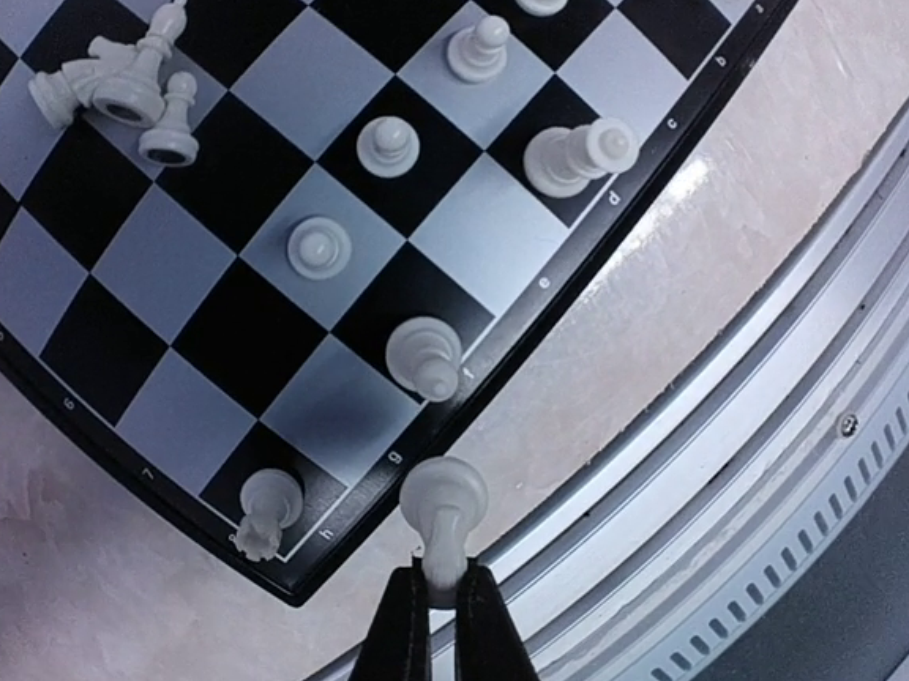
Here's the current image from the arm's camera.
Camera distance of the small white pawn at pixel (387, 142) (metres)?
0.13 m
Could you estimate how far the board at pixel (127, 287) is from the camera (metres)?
0.14 m
